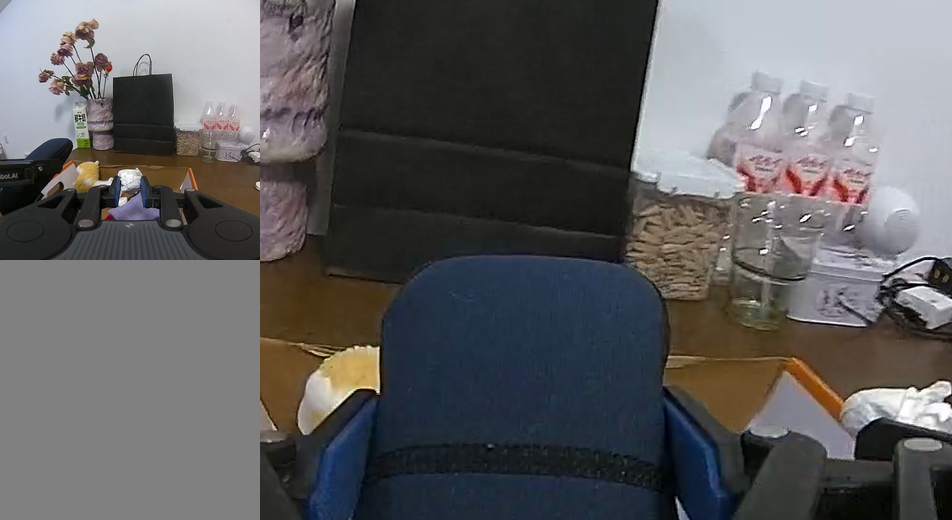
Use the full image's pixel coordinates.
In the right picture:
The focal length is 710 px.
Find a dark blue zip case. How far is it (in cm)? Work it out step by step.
Position in the image: (523, 399)
Opposite edges: (372, 431), (664, 422)
Apparent size = √((664 - 372)² + (431 - 422)²) = 292 px
Actual size ≈ 5.6 cm
Depth = focal length × actual size / apparent size = 710 × 5.6 / 292 = 13.6 cm
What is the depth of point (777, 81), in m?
0.69
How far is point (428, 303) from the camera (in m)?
0.15
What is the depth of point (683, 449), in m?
0.12
